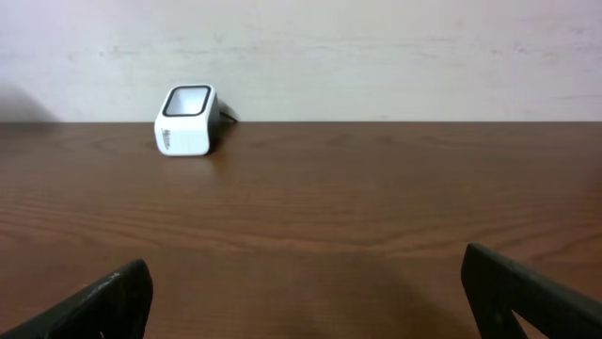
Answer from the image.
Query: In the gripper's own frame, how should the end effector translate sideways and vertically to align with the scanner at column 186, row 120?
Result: The gripper should go 178 millimeters left and 59 millimeters down.
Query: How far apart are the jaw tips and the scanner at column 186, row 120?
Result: 437 millimeters away.
